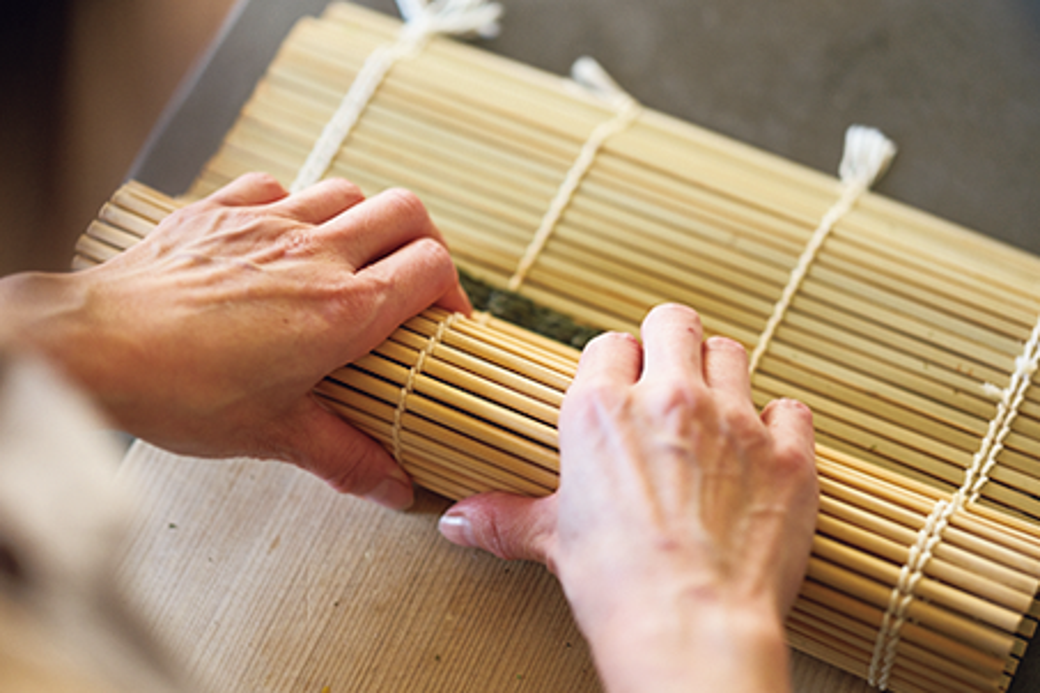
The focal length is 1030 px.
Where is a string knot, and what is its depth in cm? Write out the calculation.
Position in the image: (864, 157)
Edges: (850, 184), (875, 129)
Apparent span = √((875 − 850)² + (184 − 129)²) = 60 px
Actual span ≈ 2.2 cm
Distance from the camera = focal length × actual span ÷ apparent span = 1030 × 2.2 ÷ 60 = 37.8 cm
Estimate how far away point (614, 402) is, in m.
0.254
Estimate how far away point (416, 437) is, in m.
0.279
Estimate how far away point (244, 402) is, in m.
0.264
